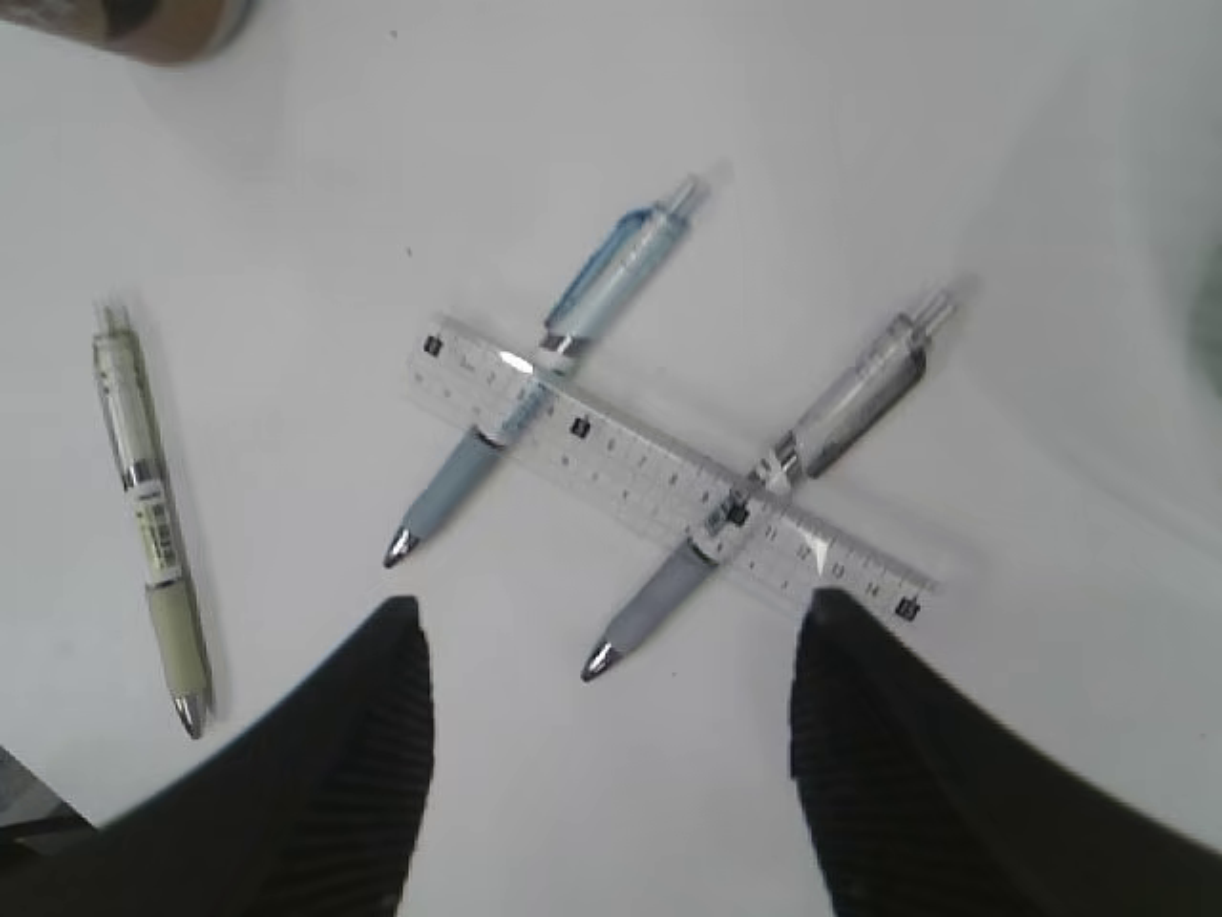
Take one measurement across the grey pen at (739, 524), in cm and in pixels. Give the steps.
True span ~ 14.7 cm
Edge pixels: (595, 677), (958, 295)
Apparent span = sqrt((958 - 595)**2 + (677 - 295)**2) = 527 px
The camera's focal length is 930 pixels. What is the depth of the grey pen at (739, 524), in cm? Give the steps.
Distance from the camera = focal length * true span / apparent span = 930 * 14.7 / 527 = 25.9 cm
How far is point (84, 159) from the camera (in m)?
0.307
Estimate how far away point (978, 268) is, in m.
0.241
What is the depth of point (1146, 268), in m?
0.231
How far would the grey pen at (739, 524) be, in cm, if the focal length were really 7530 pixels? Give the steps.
Distance from the camera = focal length * true span / apparent span = 7530 * 14.7 / 527 = 210.0 cm
